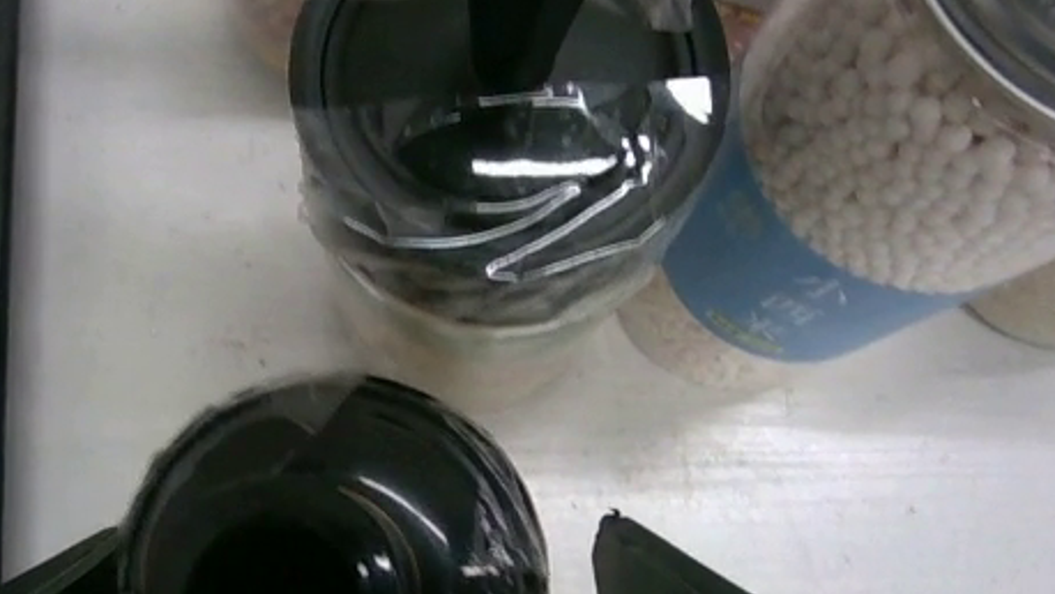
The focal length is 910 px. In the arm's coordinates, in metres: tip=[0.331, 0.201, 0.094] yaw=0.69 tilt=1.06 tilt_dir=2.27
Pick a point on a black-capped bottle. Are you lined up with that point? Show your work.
Black-capped bottle: pixel (332, 585)
Where the gripper would land if lowered straight down: (367, 544)
Error right in the picture ~ -0.001 m
Error up in the picture ~ -0.007 m
Picture right, in the arm's axes = (cos(yaw), sin(yaw)) = (cos(0.69), sin(0.69)) = (0.771, 0.637)
Picture up, in the arm's axes = (-sin(yaw), cos(yaw)) = (-0.637, 0.771)
Move = error right * picture right + error up * picture up = -0.001 * (0.771, 0.637) + (-0.007) * (-0.637, 0.771) = (0.004, -0.006) m
Target = tip + move = (0.331, 0.201) + (0.004, -0.006) = (0.335, 0.195) m
Distance to move = sqrt(0.004**2 + (-0.006)**2) = 0.007 m
Lined up (within 0.02 m)? 0.007 < 0.02, so yes
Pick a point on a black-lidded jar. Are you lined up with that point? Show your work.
Black-lidded jar: pixel (510, 120)
Where the gripper would land if lowered straight down: (367, 544)
Error right in the picture ~ 0.023 m
Error up in the picture ~ 0.054 m
Picture right, in the arm's axes = (cos(yaw), sin(yaw)) = (cos(0.69), sin(0.69)) = (0.771, 0.637)
Picture up, in the arm's axes = (-sin(yaw), cos(yaw)) = (-0.637, 0.771)
Move = error right * picture right + error up * picture up = 0.023 * (0.771, 0.637) + 0.054 * (-0.637, 0.771) = (-0.017, 0.056) m
Target = tip + move = (0.331, 0.201) + (-0.017, 0.056) = (0.314, 0.257) m
Distance to move = sqrt((-0.017)**2 + 0.056**2) = 0.059 m
Lined up (within 0.02 m)? 0.059 >= 0.02, so no
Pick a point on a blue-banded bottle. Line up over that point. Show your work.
Blue-banded bottle: pixel (901, 120)
Where the gripper would land if lowered straight down: (367, 544)
Error right in the picture ~ 0.068 m
Error up in the picture ~ 0.046 m
Picture right, in the arm's axes = (cos(yaw), sin(yaw)) = (cos(0.69), sin(0.69)) = (0.771, 0.637)
Picture up, in the arm's axes = (-sin(yaw), cos(yaw)) = (-0.637, 0.771)
Move = error right * picture right + error up * picture up = 0.068 * (0.771, 0.637) + 0.046 * (-0.637, 0.771) = (0.023, 0.079) m
Target = tip + move = (0.331, 0.201) + (0.023, 0.079) = (0.354, 0.280) m
Distance to move = sqrt(0.023**2 + 0.079**2) = 0.082 m
Lined up before the move (within 0.02 m)? 0.082 >= 0.02, so no
